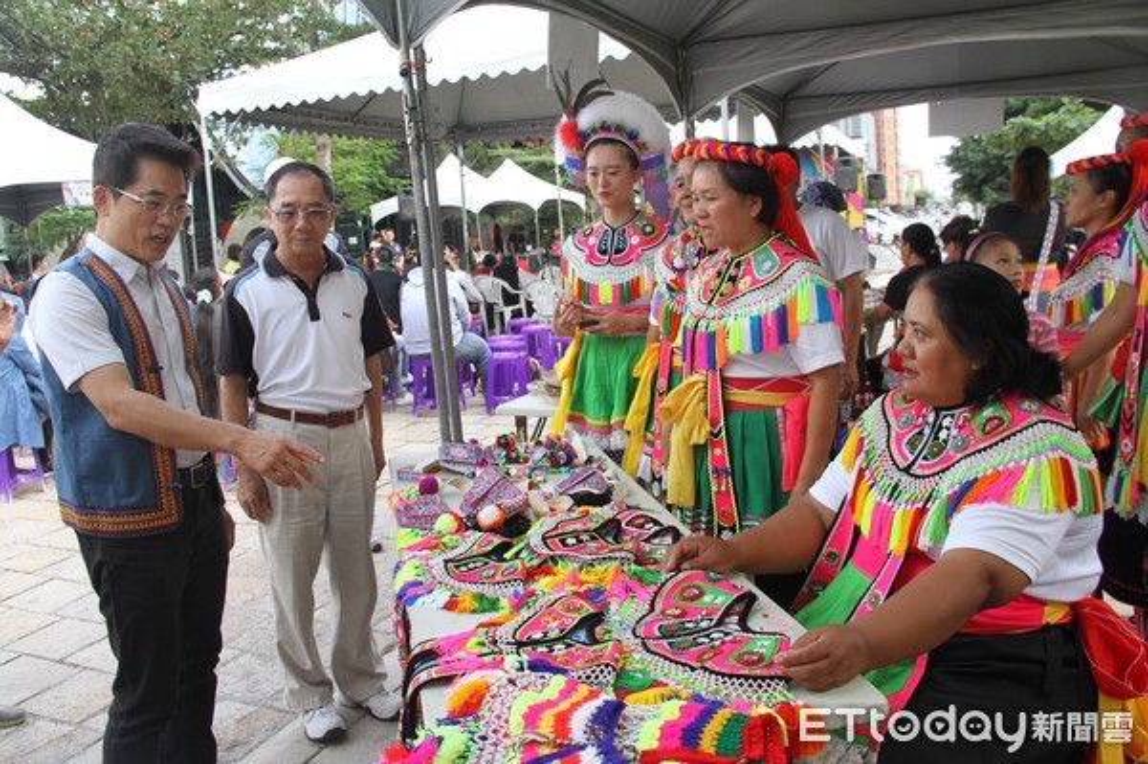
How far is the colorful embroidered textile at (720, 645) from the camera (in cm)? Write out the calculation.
Opposite edges: (631, 630), (788, 687)
True span ≈ 29.1 cm
Span in the image = √((788 - 631)² + (687 - 630)²) = 167 px
Focal length ≈ 860 px
Distance from the camera = focal length × true span / span in the image = 860 × 29.1 / 167 = 149.9 cm
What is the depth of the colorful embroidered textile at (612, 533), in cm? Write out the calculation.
Opposite edges: (526, 532), (682, 535)
True span ≈ 36.7 cm
Span in the image = √((682 - 526)² + (535 - 532)²) = 156 px
Distance from the camera = focal length × true span / span in the image = 860 × 36.7 / 156 = 202.3 cm
